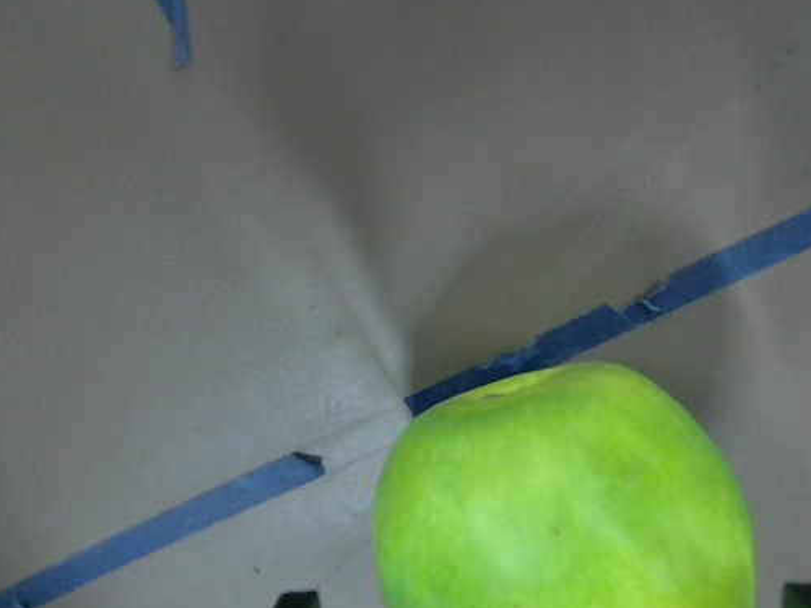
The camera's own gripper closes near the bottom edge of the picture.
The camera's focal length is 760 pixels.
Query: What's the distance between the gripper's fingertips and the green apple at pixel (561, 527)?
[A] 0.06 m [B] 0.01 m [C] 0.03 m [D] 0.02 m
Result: C
